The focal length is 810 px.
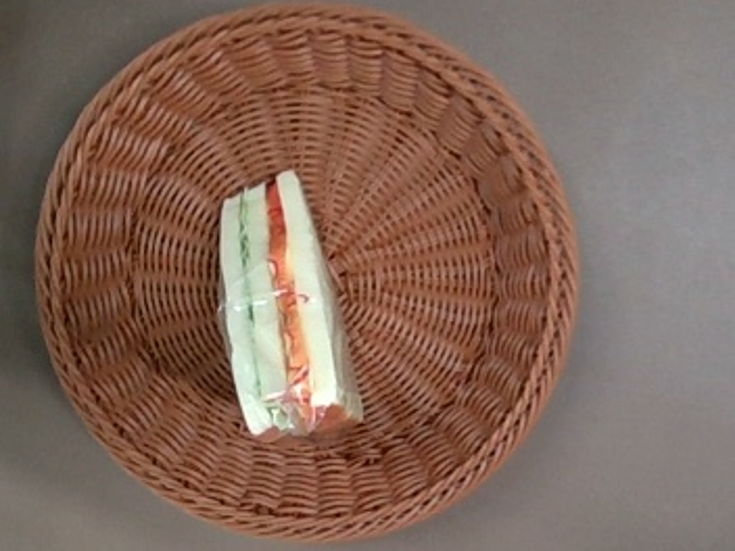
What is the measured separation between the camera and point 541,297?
44.2 centimetres

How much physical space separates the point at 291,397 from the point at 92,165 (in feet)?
0.565

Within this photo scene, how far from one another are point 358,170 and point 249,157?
0.204 ft

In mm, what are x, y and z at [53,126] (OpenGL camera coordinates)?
(-184, 86, -491)

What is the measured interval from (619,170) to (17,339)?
380 mm

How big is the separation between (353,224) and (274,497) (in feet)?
0.549

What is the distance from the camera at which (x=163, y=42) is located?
1.411ft

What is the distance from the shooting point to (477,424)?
1.514 ft

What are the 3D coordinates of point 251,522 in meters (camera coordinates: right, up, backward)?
(-0.067, -0.144, -0.459)

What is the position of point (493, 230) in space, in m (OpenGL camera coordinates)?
(0.074, 0.025, -0.473)

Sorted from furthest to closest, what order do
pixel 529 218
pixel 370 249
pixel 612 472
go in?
pixel 612 472
pixel 370 249
pixel 529 218

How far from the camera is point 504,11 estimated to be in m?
0.473

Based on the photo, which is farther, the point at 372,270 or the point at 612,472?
the point at 612,472

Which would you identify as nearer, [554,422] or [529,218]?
[529,218]

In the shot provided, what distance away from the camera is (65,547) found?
0.523 meters

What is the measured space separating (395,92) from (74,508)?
332mm

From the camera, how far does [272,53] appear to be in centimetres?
44.6

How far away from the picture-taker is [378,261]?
47.3cm

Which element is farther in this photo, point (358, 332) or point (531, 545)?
point (531, 545)

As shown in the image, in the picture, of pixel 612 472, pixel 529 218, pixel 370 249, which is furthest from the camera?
pixel 612 472

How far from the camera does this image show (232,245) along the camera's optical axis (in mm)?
440

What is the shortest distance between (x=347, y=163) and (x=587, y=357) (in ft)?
0.616

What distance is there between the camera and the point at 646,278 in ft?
1.600
